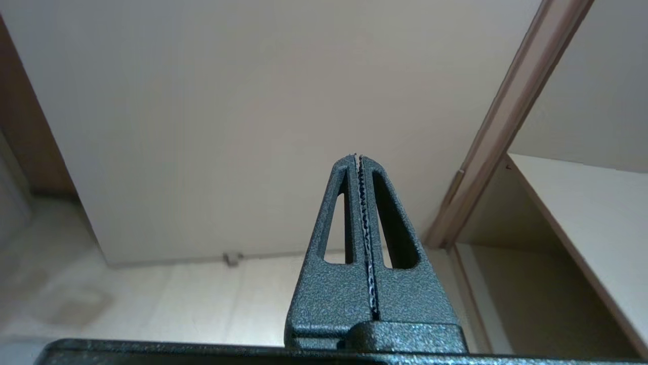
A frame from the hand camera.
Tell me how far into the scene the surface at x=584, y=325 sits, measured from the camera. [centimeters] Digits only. 82.6
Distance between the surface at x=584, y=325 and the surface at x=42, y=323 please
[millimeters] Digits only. 1332
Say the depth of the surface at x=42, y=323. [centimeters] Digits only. 75.6
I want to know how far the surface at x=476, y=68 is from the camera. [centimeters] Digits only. 67.8
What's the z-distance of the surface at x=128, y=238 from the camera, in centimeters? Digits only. 81.2
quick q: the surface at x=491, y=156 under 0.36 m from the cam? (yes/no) no
